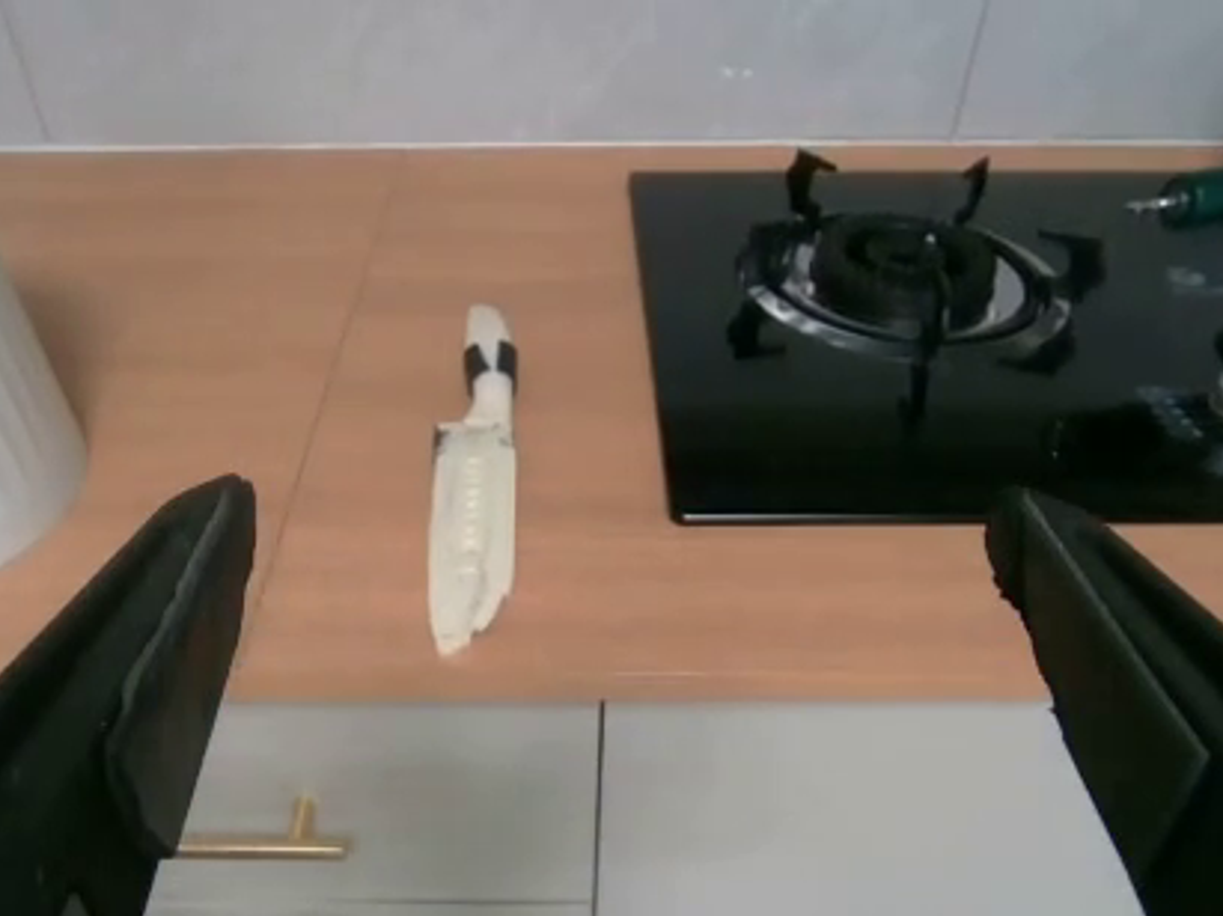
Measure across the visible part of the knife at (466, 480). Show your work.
Actual size ~ 3.9 cm
Endpoints: (432, 480), (516, 480)
Apparent size = 516 - 432 = 84 px
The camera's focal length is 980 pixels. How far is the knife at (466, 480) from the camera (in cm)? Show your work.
Depth = focal length * actual size / apparent size = 980 * 3.9 / 84 = 45.5 cm
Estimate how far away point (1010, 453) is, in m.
0.47
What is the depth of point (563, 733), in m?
0.44
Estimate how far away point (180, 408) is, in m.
0.51
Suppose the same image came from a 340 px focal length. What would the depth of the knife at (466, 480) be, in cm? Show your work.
Depth = focal length * actual size / apparent size = 340 * 3.9 / 84 = 15.8 cm
